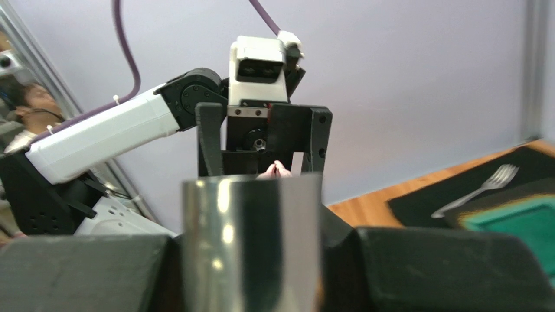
Question: Depth estimate for the spot at (x=164, y=153), please. I need it in millimetres.
Answer: approximately 719 millimeters

Question: Of the spot at (x=171, y=82) and the spot at (x=107, y=194), which sits deeper in the scene?
Answer: the spot at (x=107, y=194)

Question: What's the z-distance of the spot at (x=54, y=112) from the camera? I need it in millimetres.
Answer: approximately 644 millimeters

Question: Please determine how far apart the spot at (x=138, y=269) and the spot at (x=42, y=222) are. I need it in millimetres.
Answer: approximately 403 millimeters

Question: is the spot at (x=42, y=222) nearer to camera compared to the spot at (x=138, y=269)
Answer yes or no.
Answer: no

Question: Could you work out the distance between the spot at (x=388, y=139) and the spot at (x=107, y=194)? I need it in millimetres.
Answer: approximately 624 millimeters

Question: How much distance separates the camera from the spot at (x=388, y=139)? I need it in millimetres.
Answer: approximately 710 millimeters

Question: Give an estimate of the distance between the spot at (x=171, y=82) and the spot at (x=164, y=153). I need it in millimetres.
Answer: approximately 437 millimeters

